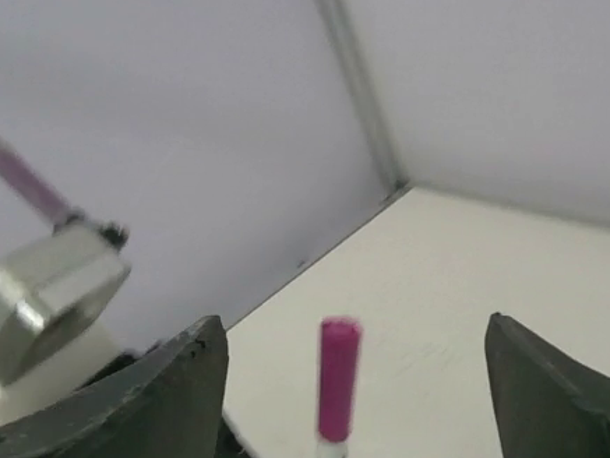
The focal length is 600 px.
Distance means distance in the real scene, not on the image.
Measured point to point, point column 485, row 134 and point column 478, row 268 are 17.6 cm apart.
Seen from the camera, of point column 478, row 268 and point column 71, row 344 the further one is point column 478, row 268.
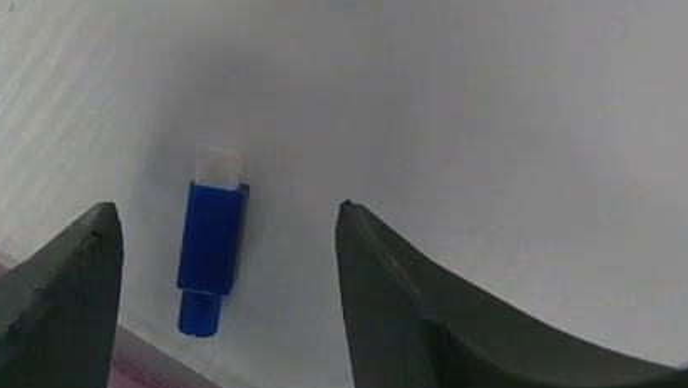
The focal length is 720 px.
Measured point to point, point column 427, row 104 and point column 312, row 216 are 3.5 cm apart.
Seen from the camera, of point column 466, row 335 and point column 312, row 216 the further one is point column 312, row 216.
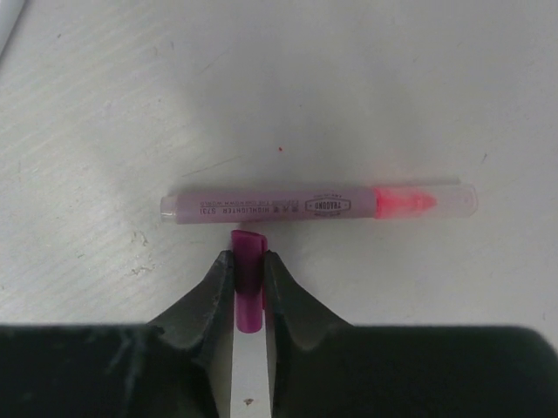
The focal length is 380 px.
Measured point to point, point column 278, row 177 and point column 477, row 198 are 8.4 cm apart.
